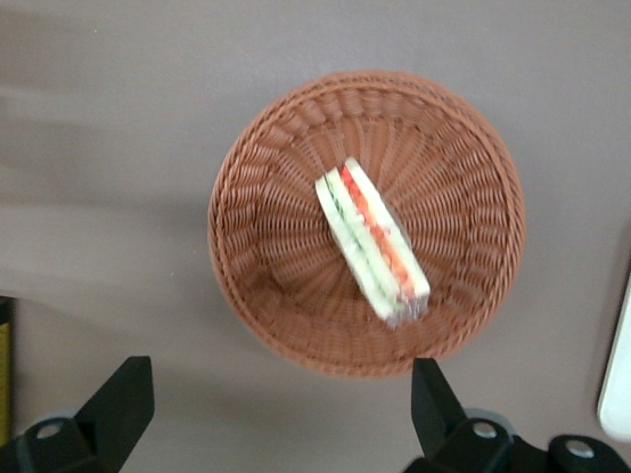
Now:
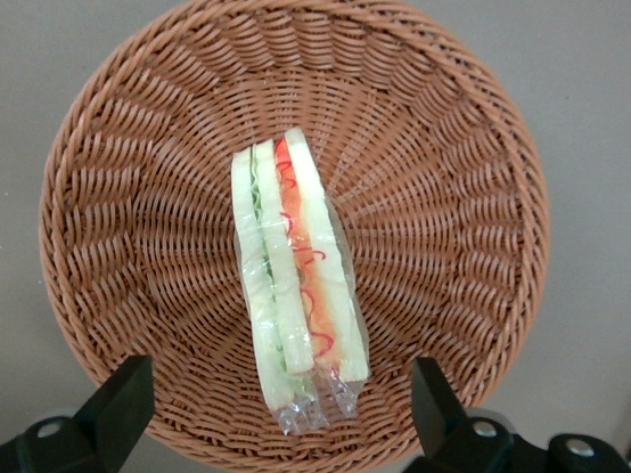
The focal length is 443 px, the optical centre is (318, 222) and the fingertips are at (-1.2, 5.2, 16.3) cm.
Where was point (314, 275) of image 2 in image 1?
[387, 244]
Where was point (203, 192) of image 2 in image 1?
[298, 209]
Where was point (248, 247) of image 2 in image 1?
[343, 236]
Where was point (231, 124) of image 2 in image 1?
[307, 163]
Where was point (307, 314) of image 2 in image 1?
[388, 265]
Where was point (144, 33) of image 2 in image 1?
[253, 125]
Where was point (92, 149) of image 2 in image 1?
[232, 199]
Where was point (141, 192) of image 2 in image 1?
[258, 218]
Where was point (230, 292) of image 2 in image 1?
[328, 269]
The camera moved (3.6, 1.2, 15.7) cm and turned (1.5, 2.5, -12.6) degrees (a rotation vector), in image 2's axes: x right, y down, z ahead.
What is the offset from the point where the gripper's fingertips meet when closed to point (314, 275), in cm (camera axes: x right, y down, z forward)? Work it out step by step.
Same point in image 1: (387, 244)
Lens distortion: small
Without the rotation = (387, 244) rotated by (-1.5, -2.5, 12.6) degrees = (360, 268)
Parallax in x = 360 - 314 = 46 px
Pixels from centre = 360 - 318 = 42 px
Depth = (focal length * move right - pixels from centre * move ahead) / parallax = (443 * 3.6 - 42 * 15.7) / 46 = (1594.8 - 659.4) / 46 = 935.4 / 46 = 20.3 cm
Right of the camera = (x - centre x) * depth / focal length = (314 - 318) * 20.3 / 443 = -0.2 cm
Down from the camera = (y - centre y) * depth / focal length = (275 - 222) * 20.3 / 443 = 2.4 cm
From the fingertips = (right, down, depth) - fingertips = (-0.2, 2.4, 20.3) - (-1.2, 5.2, 16.3) = (1.0, -2.8, 4.0) cm
Would closing now pinch that exact spot? no
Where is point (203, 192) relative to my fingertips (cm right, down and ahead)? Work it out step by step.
Same point in image 1: (298, 209)
Lens distortion: small
Without the rotation = (298, 209) rotated by (-1.5, -2.5, 12.6) degrees = (281, 214)
Parallax in x = 281 - 203 = 78 px
Pixels from centre = 281 - 318 = -37 px
Depth = (focal length * move right - pixels from centre * move ahead) / parallax = (443 * 3.6 - (-37) * 15.7) / 78 = (1594.8 - (-580.9)) / 78 = 2175.7 / 78 = 27.9 cm
Right of the camera = (x - centre x) * depth / focal length = (203 - 318) * 27.9 / 443 = -7.2 cm
Down from the camera = (y - centre y) * depth / focal length = (192 - 222) * 27.9 / 443 = -1.9 cm
From the fingertips = (right, down, depth) - fingertips = (-7.2, -1.9, 27.9) - (-1.2, 5.2, 16.3) = (-6.0, -7.1, 11.6) cm
Would closing now pinch that exact spot? no
